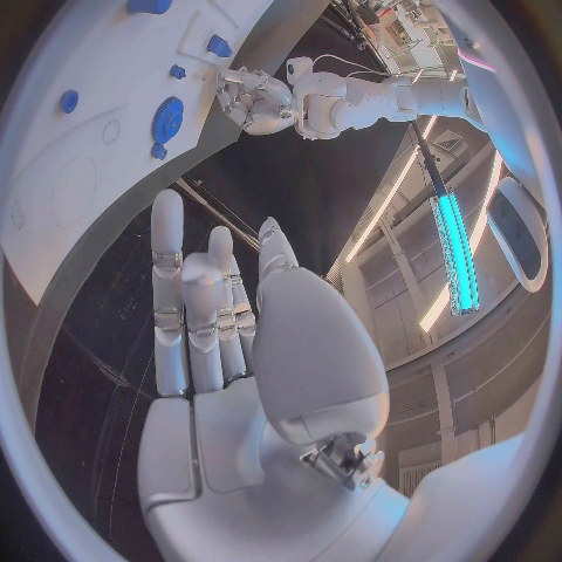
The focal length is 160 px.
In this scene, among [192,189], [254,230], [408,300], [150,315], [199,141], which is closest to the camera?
[199,141]

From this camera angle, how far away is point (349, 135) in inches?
37.20

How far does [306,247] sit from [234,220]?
0.62m

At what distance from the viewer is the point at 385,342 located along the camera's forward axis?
81.50 inches

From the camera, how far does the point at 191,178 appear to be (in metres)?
0.86

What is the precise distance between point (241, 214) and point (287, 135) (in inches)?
21.81

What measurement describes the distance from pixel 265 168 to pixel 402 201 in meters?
2.98

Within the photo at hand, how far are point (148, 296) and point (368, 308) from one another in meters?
2.82

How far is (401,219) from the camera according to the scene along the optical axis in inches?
94.88

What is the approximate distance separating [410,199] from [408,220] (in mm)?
388

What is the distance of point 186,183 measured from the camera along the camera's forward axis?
0.85 metres

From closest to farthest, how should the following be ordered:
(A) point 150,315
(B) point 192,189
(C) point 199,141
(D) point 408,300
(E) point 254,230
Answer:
(C) point 199,141, (A) point 150,315, (B) point 192,189, (E) point 254,230, (D) point 408,300

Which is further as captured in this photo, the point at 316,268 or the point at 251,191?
the point at 316,268

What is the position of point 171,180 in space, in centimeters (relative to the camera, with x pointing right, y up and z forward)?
(-24.2, 18.5, 29.2)

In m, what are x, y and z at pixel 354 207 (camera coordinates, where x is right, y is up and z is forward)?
(0.682, 0.504, 1.220)

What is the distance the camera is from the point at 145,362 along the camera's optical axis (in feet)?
1.65

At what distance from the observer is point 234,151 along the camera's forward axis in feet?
2.92

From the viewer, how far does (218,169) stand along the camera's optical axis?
35.81 inches

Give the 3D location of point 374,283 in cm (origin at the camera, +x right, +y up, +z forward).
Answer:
(175.2, -5.3, 249.7)

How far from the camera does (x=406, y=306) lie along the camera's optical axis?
205.9cm

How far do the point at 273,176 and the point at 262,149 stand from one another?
168 millimetres

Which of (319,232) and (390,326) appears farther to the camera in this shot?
(390,326)

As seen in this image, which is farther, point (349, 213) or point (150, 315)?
point (349, 213)
